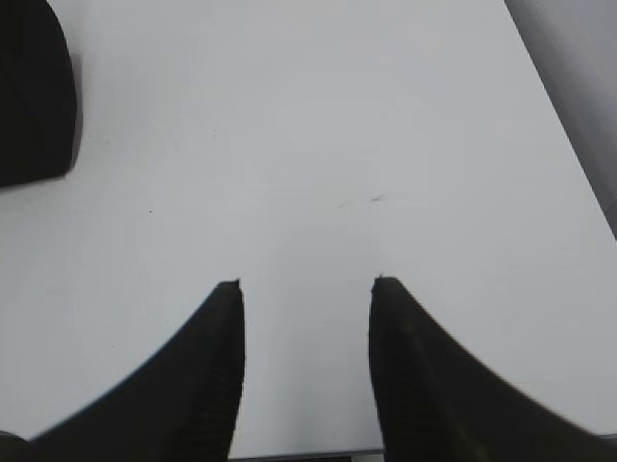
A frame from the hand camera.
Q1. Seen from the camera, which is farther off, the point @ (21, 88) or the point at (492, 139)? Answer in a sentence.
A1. Measured from the camera, the farther of the point @ (21, 88) and the point at (492, 139) is the point at (492, 139).

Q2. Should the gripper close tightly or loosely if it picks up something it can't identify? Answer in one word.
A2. Loosely

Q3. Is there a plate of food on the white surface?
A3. No, there's no food there.

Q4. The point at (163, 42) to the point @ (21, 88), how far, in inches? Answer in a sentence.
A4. The point at (163, 42) and the point @ (21, 88) are 6.6in apart.

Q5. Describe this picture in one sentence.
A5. Two black gripper fingers reach over a mostly bare white surface with a few small marks on it, and part of a black object shows at the upper left.

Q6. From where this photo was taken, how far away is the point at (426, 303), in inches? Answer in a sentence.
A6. Along the camera's viewing axis, the point at (426, 303) is 13.0in out.

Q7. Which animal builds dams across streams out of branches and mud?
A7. The beaver

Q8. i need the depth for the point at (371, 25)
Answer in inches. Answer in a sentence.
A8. The estimated depth of the point at (371, 25) from the camera is 18.3in.

